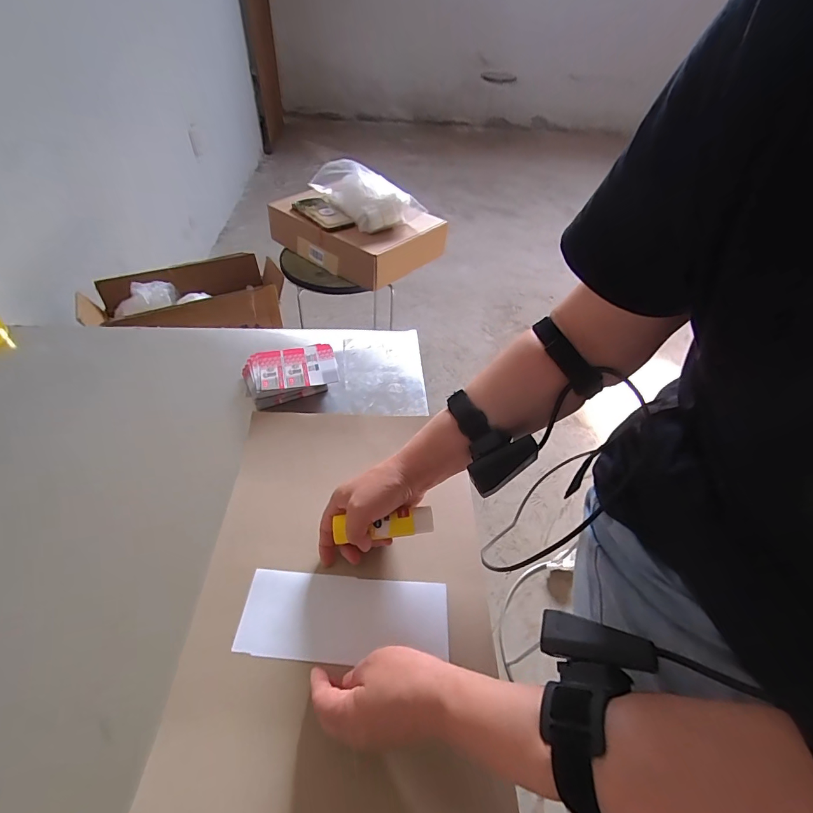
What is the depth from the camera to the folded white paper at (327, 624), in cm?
41.0
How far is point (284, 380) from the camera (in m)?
0.588
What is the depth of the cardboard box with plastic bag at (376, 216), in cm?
92.5
